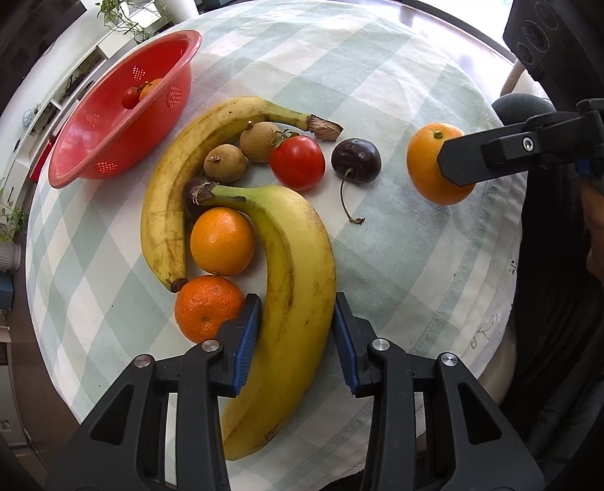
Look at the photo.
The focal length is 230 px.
Measured from the camera, pixel (429, 244) is 12.0 cm away.
The distance from the camera to pixel (393, 252) is 12.4 cm.
The photo places pixel (327, 200) at a depth of 13.8 cm.
Along the camera's viewing axis, pixel (167, 110) is 13.7 cm out.
Pixel (239, 213) is at a depth of 11.5 cm.
Measured from the camera, pixel (143, 167) is 16.6 cm away.
The photo places pixel (436, 188) at a depth of 8.7 cm.
